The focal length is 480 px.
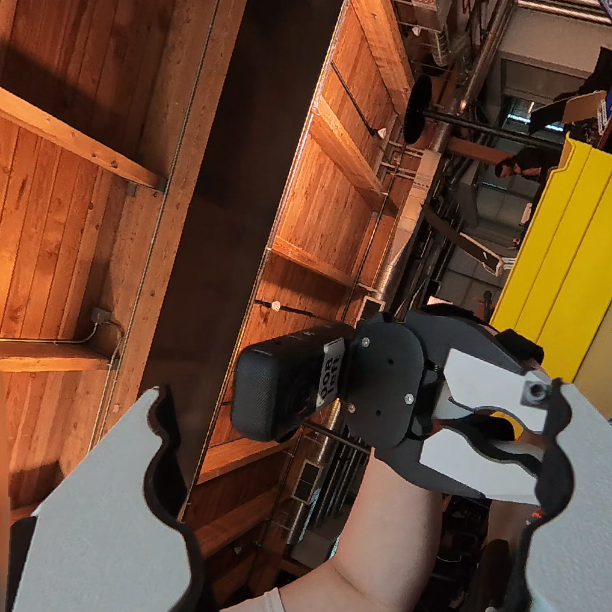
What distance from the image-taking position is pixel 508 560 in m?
0.33

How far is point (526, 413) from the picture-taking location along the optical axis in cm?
20.5

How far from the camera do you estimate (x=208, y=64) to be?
354.3 centimetres

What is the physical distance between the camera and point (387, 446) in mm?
257

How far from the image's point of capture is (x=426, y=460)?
242 millimetres

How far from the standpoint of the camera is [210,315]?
3422mm
